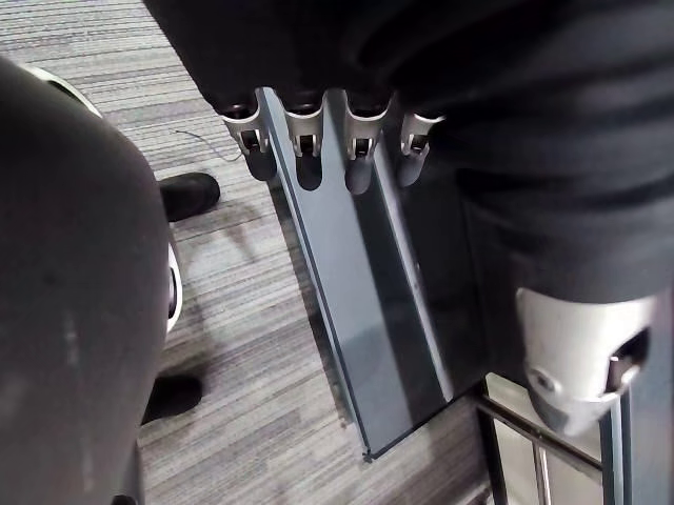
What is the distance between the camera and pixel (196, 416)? About 591 mm.
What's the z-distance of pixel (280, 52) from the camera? About 70 mm.
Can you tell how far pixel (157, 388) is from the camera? About 551 mm.
